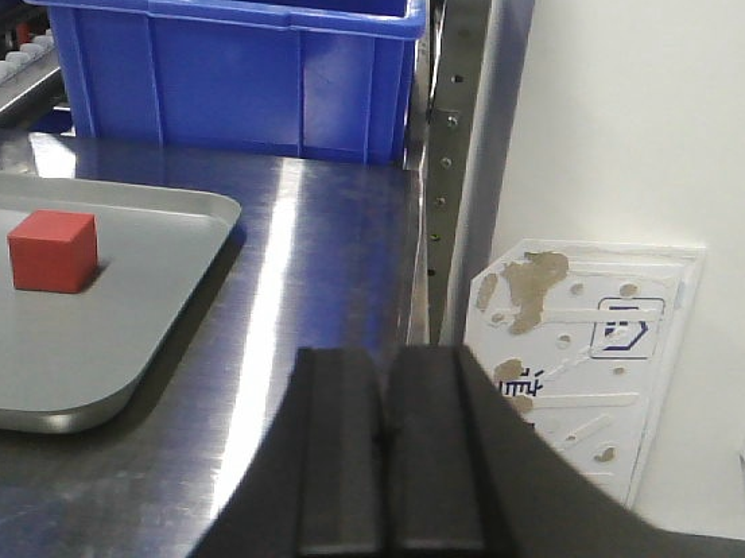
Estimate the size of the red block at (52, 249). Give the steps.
True span ≈ 4.7 cm
Endpoints: (52, 210), (52, 291)
Span in pixels = 291 - 210 = 81 px
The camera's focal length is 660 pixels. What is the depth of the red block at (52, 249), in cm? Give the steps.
Depth = focal length × true span / span in pixels = 660 × 4.7 / 81 = 38.3 cm
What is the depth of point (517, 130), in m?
0.812
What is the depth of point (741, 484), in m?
1.053
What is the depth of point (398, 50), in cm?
57.5
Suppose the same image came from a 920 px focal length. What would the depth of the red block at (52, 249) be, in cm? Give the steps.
Depth = focal length × true span / span in pixels = 920 × 4.7 / 81 = 53.4 cm
